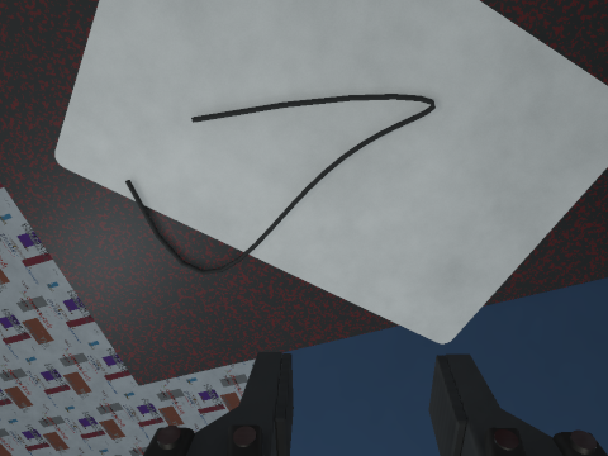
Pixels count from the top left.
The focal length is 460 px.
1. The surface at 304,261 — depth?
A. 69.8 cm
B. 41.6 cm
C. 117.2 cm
B
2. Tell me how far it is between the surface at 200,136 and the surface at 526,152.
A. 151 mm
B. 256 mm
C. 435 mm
B
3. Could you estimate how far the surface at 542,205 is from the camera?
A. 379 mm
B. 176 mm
A
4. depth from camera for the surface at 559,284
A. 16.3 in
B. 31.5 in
A
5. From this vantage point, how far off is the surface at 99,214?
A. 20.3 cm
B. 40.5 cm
B
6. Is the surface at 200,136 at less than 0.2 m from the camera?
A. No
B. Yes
A
